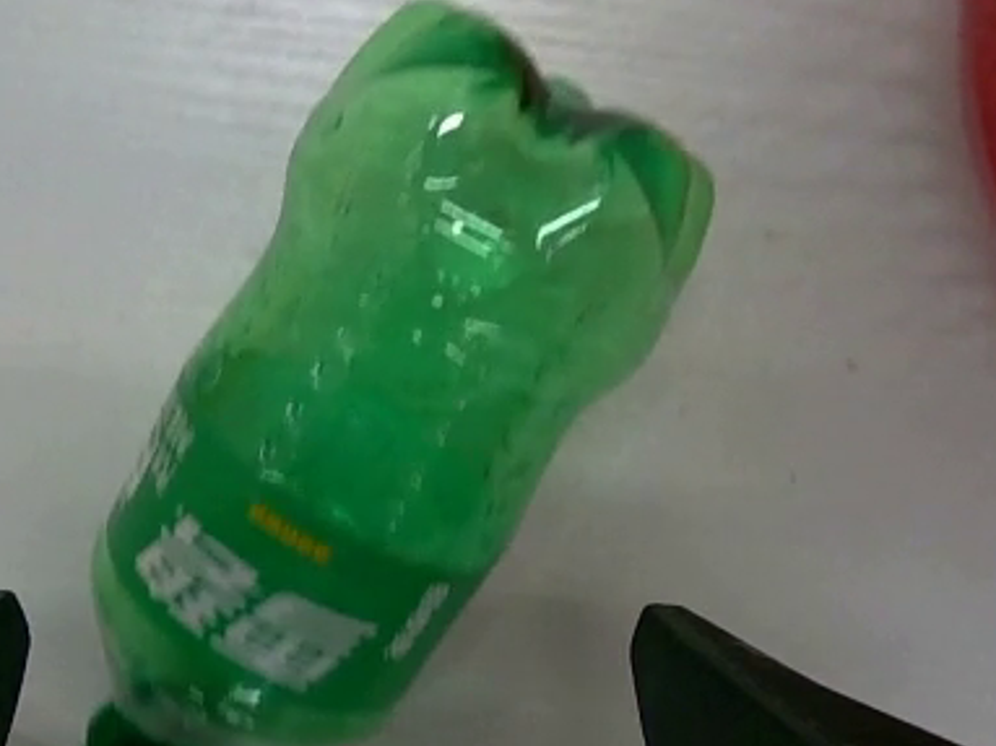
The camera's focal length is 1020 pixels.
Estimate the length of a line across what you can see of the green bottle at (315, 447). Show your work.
Real span ≈ 5.8 cm
Edges: (187, 364), (493, 561)
Span in pixels = sqrt((493 - 187)^2 + (561 - 364)^2) = 364 px
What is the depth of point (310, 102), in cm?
19.0
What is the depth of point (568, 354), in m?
0.15
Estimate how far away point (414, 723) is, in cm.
21.4
